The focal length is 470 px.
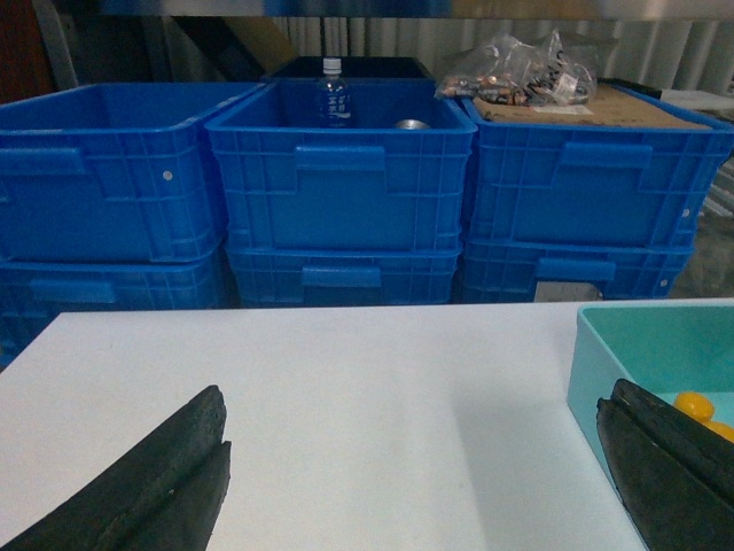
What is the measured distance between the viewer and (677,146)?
1.856 feet

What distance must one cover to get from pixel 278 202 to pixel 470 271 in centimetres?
28.7

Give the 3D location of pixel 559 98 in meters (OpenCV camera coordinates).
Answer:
(0.293, -0.306, 0.746)

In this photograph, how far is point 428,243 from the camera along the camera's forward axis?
61.0cm

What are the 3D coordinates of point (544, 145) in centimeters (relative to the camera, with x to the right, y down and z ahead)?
(20.6, -17.6, 57.4)

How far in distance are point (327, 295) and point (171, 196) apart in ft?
0.77

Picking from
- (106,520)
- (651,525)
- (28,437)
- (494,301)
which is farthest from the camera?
(494,301)

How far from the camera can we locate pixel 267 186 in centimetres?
56.6

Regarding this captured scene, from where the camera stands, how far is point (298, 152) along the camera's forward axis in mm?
527

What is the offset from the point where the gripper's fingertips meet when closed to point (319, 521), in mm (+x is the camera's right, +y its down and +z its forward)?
(-52, 151, 242)

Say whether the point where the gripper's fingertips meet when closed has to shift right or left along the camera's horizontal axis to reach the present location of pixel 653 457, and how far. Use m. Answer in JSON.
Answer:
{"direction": "right", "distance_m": 0.043}

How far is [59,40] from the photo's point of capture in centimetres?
83.6

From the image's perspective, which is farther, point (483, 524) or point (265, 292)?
point (265, 292)

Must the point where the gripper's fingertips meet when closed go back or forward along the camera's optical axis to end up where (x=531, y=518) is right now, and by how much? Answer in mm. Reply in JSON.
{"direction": "forward", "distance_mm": 243}

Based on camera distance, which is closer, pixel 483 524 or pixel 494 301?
pixel 483 524

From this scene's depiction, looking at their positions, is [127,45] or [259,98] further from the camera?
[127,45]

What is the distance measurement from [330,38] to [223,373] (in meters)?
1.75

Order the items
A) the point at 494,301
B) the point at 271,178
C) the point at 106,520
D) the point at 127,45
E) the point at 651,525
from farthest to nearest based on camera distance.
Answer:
the point at 127,45, the point at 494,301, the point at 271,178, the point at 651,525, the point at 106,520

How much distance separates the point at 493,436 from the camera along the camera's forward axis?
41.1cm

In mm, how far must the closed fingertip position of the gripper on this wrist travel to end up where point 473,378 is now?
395

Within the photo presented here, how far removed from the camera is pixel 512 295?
0.69 m

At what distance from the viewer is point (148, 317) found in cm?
56.8

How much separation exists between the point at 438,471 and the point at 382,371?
13.3 cm

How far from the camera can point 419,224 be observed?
1.950ft

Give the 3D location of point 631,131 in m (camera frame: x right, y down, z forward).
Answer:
(0.307, -0.189, 0.558)

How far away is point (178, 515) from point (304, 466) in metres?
0.32

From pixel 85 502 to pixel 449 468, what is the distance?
1.152 feet
